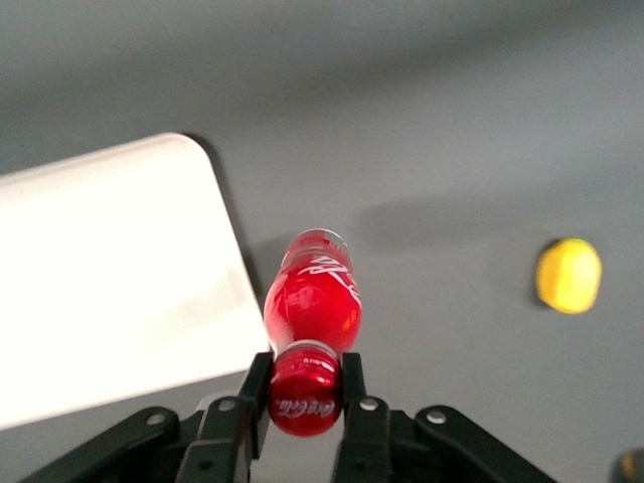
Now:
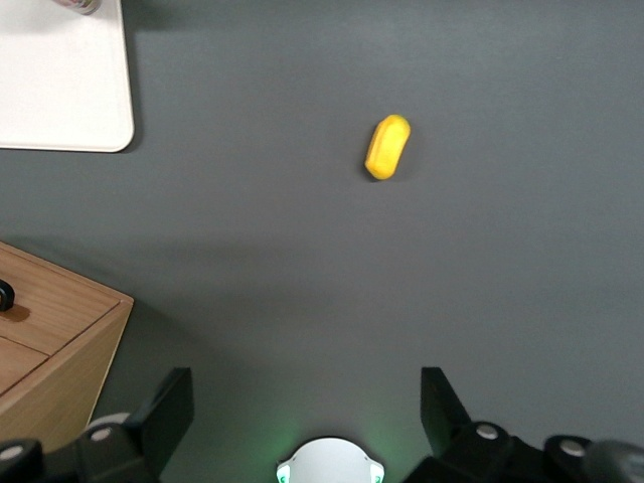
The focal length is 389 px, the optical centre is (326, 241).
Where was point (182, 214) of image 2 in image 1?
hidden
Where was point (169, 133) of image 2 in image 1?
hidden
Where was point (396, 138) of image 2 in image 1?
[587, 267]
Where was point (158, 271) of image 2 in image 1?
[322, 464]
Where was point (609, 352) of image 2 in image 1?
out of view
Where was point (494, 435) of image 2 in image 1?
on the gripper
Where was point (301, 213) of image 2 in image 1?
[472, 362]
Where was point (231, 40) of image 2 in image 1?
[359, 207]
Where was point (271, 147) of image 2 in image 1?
[425, 305]
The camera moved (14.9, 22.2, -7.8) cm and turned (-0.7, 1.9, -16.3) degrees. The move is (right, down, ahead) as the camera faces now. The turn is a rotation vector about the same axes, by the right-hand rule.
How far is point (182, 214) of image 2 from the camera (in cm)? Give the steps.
In image 1: hidden, so can't triangulate
Depth: about 55.0 cm
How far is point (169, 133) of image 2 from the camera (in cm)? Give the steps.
In image 1: hidden, so can't triangulate
Depth: about 51.7 cm
